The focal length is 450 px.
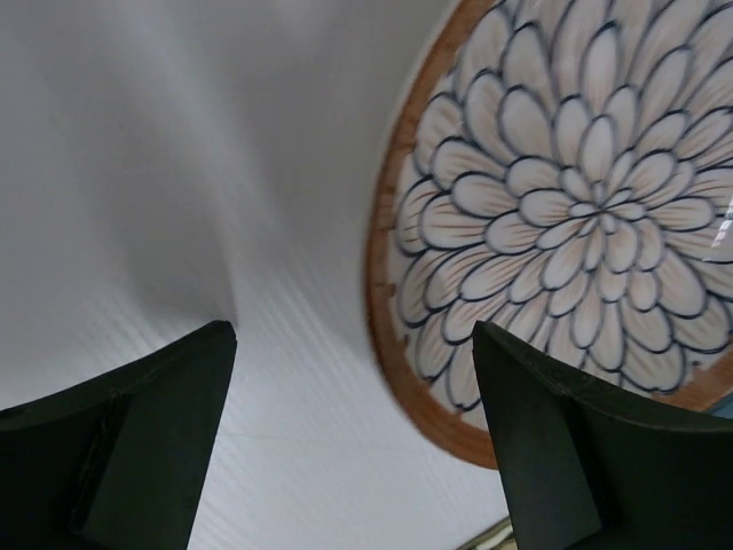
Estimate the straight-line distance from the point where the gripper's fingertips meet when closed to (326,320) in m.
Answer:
0.02

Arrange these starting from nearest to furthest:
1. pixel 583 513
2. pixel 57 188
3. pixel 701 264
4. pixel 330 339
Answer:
pixel 583 513, pixel 57 188, pixel 330 339, pixel 701 264

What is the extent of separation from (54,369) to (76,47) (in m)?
0.10

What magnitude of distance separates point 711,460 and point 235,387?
148 mm

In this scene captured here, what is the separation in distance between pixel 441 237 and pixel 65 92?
0.378 ft

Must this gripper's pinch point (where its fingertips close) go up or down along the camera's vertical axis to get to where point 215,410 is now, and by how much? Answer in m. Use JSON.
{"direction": "down", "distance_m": 0.022}

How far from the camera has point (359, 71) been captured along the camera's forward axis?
132mm

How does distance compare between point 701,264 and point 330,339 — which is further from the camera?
point 701,264

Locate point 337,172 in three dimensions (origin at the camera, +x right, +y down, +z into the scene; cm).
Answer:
(-1.0, -3.5, 14.3)

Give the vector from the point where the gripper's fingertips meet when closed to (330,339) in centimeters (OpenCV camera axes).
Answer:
(-0.9, 0.6, 1.9)

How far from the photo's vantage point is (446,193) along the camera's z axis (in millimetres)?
146

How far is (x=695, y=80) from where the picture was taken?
0.519 ft

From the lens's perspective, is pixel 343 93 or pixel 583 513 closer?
pixel 583 513

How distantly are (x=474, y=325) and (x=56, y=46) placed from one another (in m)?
0.15

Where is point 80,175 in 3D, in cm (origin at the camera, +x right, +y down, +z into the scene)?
(-8.0, -2.9, 12.3)

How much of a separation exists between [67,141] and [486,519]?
0.26 meters

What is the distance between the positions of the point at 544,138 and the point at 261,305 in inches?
4.47

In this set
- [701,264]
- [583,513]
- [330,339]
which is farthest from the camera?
[701,264]

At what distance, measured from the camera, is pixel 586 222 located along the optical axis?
175 millimetres

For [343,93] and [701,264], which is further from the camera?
[701,264]

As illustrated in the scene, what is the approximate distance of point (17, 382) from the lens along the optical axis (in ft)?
0.47

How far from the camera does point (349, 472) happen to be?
7.96 inches

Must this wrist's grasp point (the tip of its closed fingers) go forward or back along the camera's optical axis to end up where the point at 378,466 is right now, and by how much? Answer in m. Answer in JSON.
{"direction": "forward", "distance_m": 0.056}

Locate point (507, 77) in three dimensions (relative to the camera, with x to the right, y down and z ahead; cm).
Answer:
(4.2, -6.2, 13.5)

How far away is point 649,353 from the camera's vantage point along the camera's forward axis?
0.20 m

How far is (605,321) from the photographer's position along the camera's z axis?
20.1cm

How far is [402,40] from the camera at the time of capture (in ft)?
0.43
